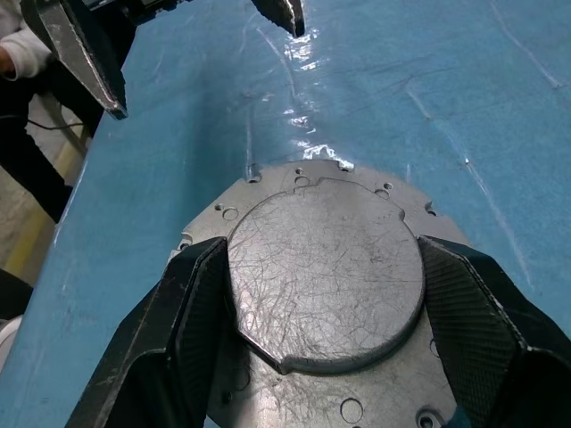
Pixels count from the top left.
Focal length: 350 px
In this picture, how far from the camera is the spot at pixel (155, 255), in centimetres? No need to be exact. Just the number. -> 19
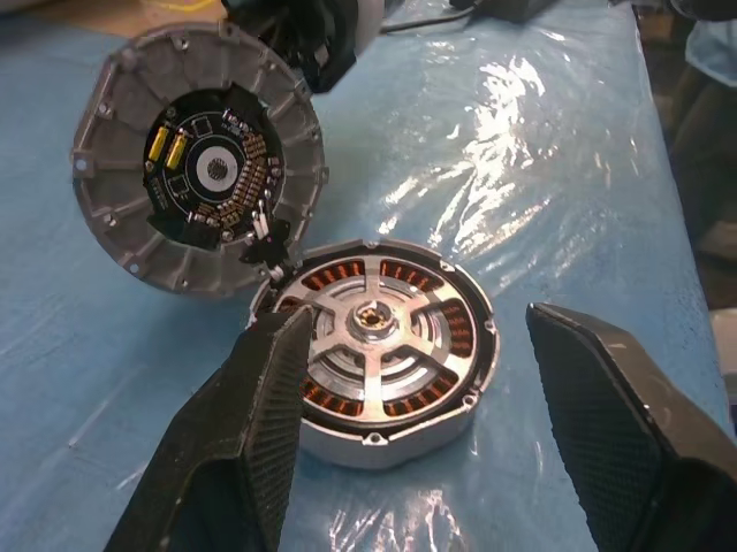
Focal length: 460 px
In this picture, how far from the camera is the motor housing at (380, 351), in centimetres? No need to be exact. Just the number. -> 17
